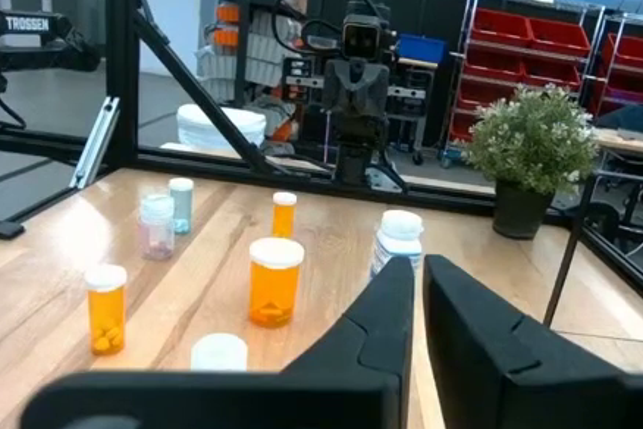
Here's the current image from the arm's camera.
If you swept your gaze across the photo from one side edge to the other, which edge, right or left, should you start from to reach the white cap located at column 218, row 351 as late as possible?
right

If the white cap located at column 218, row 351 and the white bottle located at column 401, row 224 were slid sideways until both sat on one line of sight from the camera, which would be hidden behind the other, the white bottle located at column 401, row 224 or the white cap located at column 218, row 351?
the white bottle

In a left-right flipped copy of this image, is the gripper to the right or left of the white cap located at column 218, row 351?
left

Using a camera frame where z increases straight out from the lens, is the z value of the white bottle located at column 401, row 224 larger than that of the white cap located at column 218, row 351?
yes

